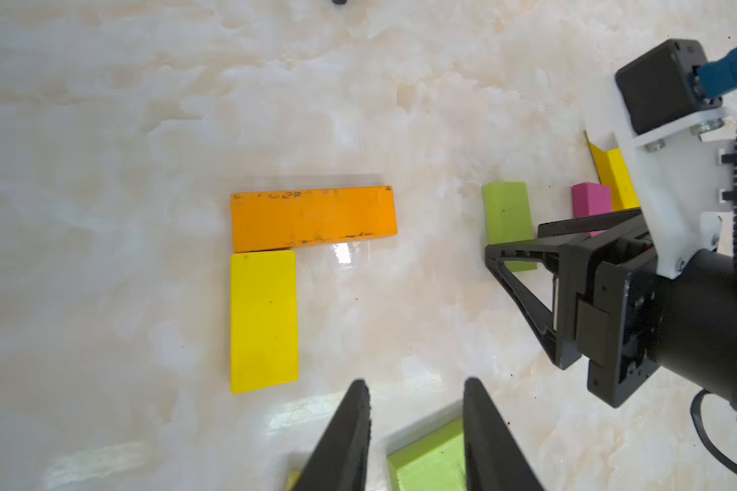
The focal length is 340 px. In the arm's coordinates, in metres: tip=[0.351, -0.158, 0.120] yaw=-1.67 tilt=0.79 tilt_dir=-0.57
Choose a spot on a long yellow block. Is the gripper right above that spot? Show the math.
Long yellow block: pixel (262, 272)
Where the gripper would land: (337, 343)
Gap right in the picture ≈ -0.042 m
Gap up in the picture ≈ 0.036 m
Picture right, in the arm's axes = (cos(yaw), sin(yaw)) = (cos(-1.67), sin(-1.67)) = (-0.099, -0.995)
Picture up, in the arm's axes = (-sin(yaw), cos(yaw)) = (0.995, -0.099)
Move = gap right × picture right + gap up × picture up = -0.042 × (-0.099, -0.995) + 0.036 × (0.995, -0.099) = (0.040, 0.038) m
Target = tip + move = (0.351, -0.158) + (0.040, 0.038) = (0.391, -0.120) m
Distance to move = √(0.040² + 0.038²) = 0.055 m
Lined up (within 0.02 m)? 0.055 ≥ 0.02, so no
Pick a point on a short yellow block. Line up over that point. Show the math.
Short yellow block: pixel (611, 166)
Where the gripper would land: (337, 343)
Gap right in the picture ≈ 0.226 m
Gap up in the picture ≈ 0.125 m
Picture right, in the arm's axes = (cos(yaw), sin(yaw)) = (cos(-1.67), sin(-1.67)) = (-0.099, -0.995)
Picture up, in the arm's axes = (-sin(yaw), cos(yaw)) = (0.995, -0.099)
Move = gap right × picture right + gap up × picture up = 0.226 × (-0.099, -0.995) + 0.125 × (0.995, -0.099) = (0.102, -0.237) m
Target = tip + move = (0.351, -0.158) + (0.102, -0.237) = (0.453, -0.395) m
Distance to move = √(0.102² + (-0.237)²) = 0.258 m
Already lined up (within 0.02 m)? 0.258 ≥ 0.02, so no
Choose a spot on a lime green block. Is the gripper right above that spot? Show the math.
Lime green block: pixel (428, 473)
Where the gripper would land: (337, 343)
Gap right in the picture ≈ 0.050 m
Gap up in the picture ≈ -0.063 m
Picture right, in the arm's axes = (cos(yaw), sin(yaw)) = (cos(-1.67), sin(-1.67)) = (-0.099, -0.995)
Picture up, in the arm's axes = (-sin(yaw), cos(yaw)) = (0.995, -0.099)
Move = gap right × picture right + gap up × picture up = 0.050 × (-0.099, -0.995) + (-0.063) × (0.995, -0.099) = (-0.068, -0.044) m
Target = tip + move = (0.351, -0.158) + (-0.068, -0.044) = (0.283, -0.202) m
Distance to move = √((-0.068)² + (-0.044)²) = 0.081 m
Lined up (within 0.02 m)? 0.081 ≥ 0.02, so no
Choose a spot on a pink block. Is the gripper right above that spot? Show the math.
Pink block: pixel (590, 195)
Where the gripper would land: (337, 343)
Gap right in the picture ≈ 0.196 m
Gap up in the picture ≈ 0.097 m
Picture right, in the arm's axes = (cos(yaw), sin(yaw)) = (cos(-1.67), sin(-1.67)) = (-0.099, -0.995)
Picture up, in the arm's axes = (-sin(yaw), cos(yaw)) = (0.995, -0.099)
Move = gap right × picture right + gap up × picture up = 0.196 × (-0.099, -0.995) + 0.097 × (0.995, -0.099) = (0.077, -0.205) m
Target = tip + move = (0.351, -0.158) + (0.077, -0.205) = (0.428, -0.363) m
Distance to move = √(0.077² + (-0.205)²) = 0.219 m
Lined up (within 0.02 m)? 0.219 ≥ 0.02, so no
